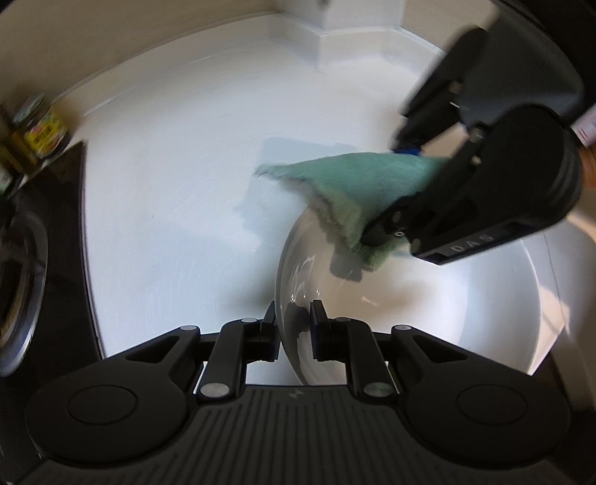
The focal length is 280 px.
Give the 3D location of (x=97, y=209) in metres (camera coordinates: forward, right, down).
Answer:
(0.237, -0.212, -0.037)

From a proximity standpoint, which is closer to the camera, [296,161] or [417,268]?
[417,268]

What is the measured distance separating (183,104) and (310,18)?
0.786ft

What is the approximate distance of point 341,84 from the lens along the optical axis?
0.314 meters

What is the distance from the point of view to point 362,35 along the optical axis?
12.38 inches

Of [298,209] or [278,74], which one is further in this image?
[278,74]

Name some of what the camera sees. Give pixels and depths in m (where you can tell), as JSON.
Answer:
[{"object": "white tabletop", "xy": [167, 205], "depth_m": 0.236}, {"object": "steel bowl", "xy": [465, 298], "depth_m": 0.187}, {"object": "jars", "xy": [35, 134]}]

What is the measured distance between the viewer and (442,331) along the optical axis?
182 mm

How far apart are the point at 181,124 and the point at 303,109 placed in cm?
14.3

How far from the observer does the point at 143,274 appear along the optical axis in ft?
0.679

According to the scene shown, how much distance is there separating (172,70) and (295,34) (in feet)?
0.665

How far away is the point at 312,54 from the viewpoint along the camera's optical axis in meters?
0.350

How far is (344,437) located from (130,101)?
446 millimetres

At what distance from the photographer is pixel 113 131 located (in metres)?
0.289

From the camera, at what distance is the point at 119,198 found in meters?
0.242

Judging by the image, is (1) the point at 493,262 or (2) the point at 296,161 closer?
(1) the point at 493,262

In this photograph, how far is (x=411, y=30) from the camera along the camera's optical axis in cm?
29.1

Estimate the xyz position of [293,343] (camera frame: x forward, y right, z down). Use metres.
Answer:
(0.135, -0.003, 0.050)
